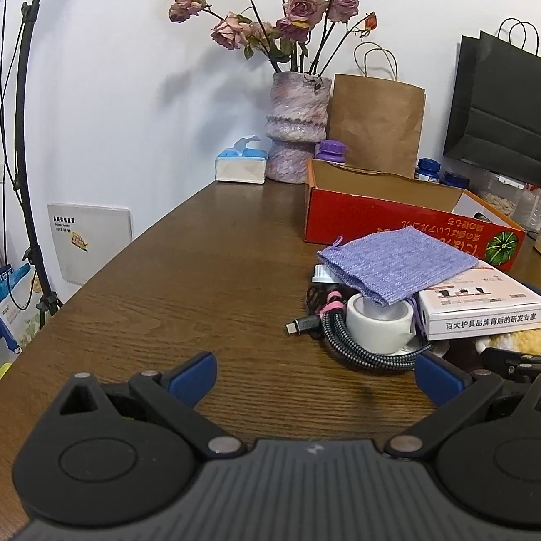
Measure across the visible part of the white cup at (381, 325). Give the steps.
Actual size: about 5.1 cm
Endpoints: (345, 321), (415, 330)
Apparent size = sqrt((415 - 345)^2 + (330 - 321)^2) = 71 px
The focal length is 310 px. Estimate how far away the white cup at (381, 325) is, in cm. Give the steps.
Depth = focal length * actual size / apparent size = 310 * 5.1 / 71 = 22.3 cm
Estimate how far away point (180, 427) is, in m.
0.063
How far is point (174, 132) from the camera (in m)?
0.695
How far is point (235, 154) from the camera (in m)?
0.585
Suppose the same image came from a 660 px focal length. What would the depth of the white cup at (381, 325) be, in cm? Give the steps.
Depth = focal length * actual size / apparent size = 660 * 5.1 / 71 = 47.4 cm
